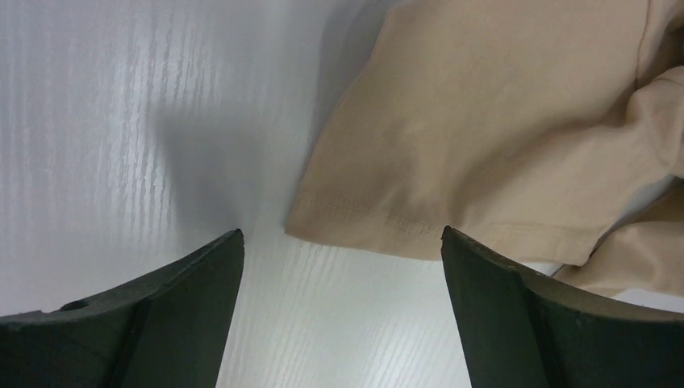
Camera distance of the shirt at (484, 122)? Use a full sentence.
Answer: The estimated depth of the shirt at (484, 122) from the camera is 164 millimeters.
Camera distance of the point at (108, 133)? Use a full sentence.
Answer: The estimated depth of the point at (108, 133) from the camera is 126 millimeters.
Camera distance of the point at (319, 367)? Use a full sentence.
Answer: The estimated depth of the point at (319, 367) from the camera is 191 millimeters.
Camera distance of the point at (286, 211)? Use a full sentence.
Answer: The estimated depth of the point at (286, 211) from the camera is 154 millimeters.
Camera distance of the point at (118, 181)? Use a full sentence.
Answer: The estimated depth of the point at (118, 181) from the camera is 132 millimeters.
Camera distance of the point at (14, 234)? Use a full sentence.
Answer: The estimated depth of the point at (14, 234) from the camera is 129 millimeters.
